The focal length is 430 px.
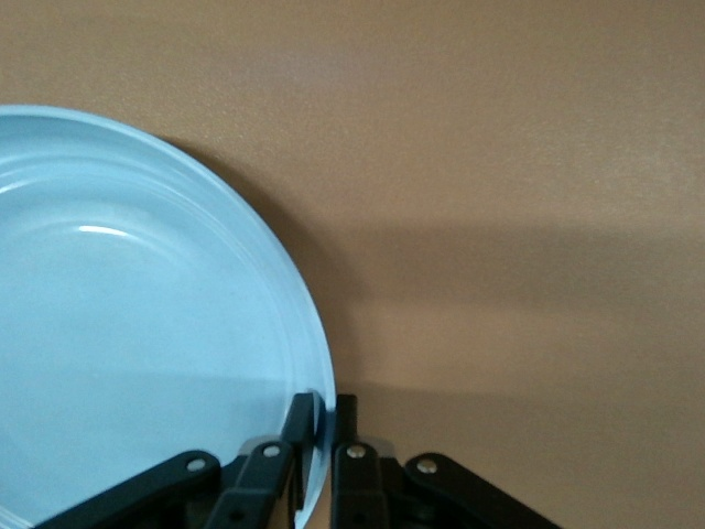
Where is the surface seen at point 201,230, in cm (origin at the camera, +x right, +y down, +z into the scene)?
(-5.6, -1.3, 15.5)

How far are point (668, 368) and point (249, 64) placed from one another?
7.75 inches

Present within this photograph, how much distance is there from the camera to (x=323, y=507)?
180mm

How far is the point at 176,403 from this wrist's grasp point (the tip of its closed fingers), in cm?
6.2

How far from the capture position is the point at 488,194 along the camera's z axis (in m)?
0.157

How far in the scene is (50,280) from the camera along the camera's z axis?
0.536ft

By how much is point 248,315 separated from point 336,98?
0.087 meters

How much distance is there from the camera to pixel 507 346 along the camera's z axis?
0.166 meters

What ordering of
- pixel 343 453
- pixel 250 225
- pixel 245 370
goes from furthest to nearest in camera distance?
pixel 245 370 > pixel 250 225 > pixel 343 453

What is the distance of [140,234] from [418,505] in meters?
0.131

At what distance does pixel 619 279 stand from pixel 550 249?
0.029 meters

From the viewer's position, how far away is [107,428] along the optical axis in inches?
6.85

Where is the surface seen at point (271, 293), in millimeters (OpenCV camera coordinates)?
(-31, 10, 159)

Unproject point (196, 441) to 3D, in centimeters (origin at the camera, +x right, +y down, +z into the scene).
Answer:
(-6.5, 7.2, 17.3)

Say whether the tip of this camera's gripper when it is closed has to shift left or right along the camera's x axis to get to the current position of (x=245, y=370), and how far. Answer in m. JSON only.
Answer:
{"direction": "left", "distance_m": 0.032}

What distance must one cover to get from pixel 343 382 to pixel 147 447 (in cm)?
8.6

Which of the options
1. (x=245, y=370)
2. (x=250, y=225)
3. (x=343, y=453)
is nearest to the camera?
(x=343, y=453)

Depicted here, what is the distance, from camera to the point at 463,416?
17.1 centimetres

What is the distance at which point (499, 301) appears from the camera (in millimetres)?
163

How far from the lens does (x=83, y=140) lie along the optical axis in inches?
5.60

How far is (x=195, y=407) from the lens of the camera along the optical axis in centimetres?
17.1

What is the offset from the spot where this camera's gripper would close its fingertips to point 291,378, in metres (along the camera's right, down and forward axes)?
(-0.014, -0.016, 0.000)

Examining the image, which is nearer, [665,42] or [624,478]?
[665,42]

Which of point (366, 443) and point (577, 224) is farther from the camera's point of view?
point (577, 224)

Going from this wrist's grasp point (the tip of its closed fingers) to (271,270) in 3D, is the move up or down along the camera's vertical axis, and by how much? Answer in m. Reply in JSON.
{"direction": "up", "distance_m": 0.058}

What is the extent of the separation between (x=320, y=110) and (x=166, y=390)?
12.5cm

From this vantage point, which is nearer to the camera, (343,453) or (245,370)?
(343,453)
